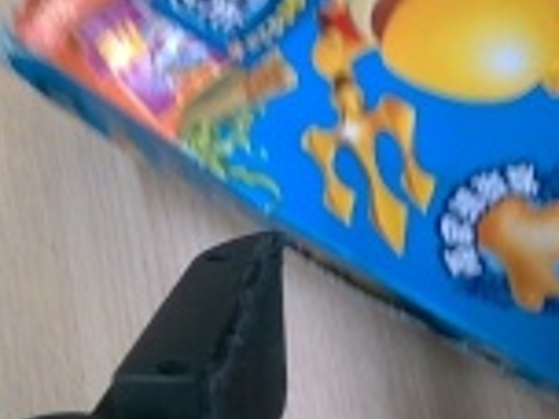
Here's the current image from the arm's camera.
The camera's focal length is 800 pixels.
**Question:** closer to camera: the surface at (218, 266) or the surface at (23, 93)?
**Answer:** surface at (218, 266)

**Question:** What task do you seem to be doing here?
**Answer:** I seem to be reaching for the blue box, perhaps to grasp or push it.

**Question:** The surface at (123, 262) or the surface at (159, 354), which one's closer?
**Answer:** surface at (159, 354)

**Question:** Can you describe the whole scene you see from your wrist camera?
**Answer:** A bright blue printed box, which looks like snack packaging, lies at an angle on a light wood-look surface. Its printing includes a golden-yellow trident, a rounded yellow shape and some pale lettering. A black gripper finger reaches up from the bottom of the view toward the box's lower edge.

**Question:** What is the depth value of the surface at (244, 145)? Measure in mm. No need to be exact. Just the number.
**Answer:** 138

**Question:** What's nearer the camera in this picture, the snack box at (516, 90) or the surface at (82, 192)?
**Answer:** snack box at (516, 90)

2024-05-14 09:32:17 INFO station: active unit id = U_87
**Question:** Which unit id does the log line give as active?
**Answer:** The active unit is U_87.

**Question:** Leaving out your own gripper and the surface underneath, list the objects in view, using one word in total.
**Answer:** Box

